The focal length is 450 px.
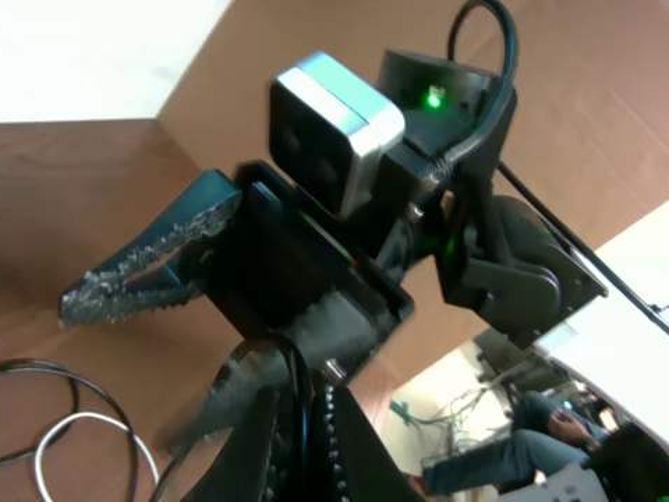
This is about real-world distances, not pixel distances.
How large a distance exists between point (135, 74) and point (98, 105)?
0.09 metres

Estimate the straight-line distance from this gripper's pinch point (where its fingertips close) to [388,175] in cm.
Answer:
10.5

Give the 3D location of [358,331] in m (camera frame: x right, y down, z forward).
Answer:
(0.009, 0.031, 0.178)

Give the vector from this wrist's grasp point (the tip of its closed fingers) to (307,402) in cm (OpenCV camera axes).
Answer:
(0.2, -0.5, -0.9)

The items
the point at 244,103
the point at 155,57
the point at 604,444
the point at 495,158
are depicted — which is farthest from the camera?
the point at 244,103

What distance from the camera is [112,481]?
0.45m

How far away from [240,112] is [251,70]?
8.7 centimetres

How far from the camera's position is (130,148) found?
858 millimetres

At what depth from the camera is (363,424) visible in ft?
0.25

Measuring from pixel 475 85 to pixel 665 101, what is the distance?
28.33 inches

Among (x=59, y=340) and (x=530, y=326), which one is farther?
(x=59, y=340)

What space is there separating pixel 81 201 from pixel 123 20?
0.29 m

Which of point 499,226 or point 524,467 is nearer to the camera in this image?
point 499,226

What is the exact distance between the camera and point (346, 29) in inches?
32.63

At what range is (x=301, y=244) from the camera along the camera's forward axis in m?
0.19

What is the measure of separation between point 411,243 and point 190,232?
113 mm

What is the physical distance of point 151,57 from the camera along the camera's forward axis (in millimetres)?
814

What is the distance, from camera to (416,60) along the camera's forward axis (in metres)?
0.22

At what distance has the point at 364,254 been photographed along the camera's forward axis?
20.2 cm

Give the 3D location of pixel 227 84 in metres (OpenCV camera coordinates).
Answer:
(-0.222, -0.346, 0.926)

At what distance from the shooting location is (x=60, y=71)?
664mm

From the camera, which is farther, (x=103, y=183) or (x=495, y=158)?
(x=103, y=183)

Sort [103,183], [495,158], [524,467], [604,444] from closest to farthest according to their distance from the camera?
[495,158]
[604,444]
[103,183]
[524,467]

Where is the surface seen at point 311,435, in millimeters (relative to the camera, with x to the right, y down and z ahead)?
(-4, 33, 81)

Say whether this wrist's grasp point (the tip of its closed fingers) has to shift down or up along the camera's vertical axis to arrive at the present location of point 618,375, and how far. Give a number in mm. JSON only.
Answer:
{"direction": "down", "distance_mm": 41}

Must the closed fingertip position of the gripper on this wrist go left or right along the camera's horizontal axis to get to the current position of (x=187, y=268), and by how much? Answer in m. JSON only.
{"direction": "left", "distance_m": 0.061}

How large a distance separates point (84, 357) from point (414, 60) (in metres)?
0.49
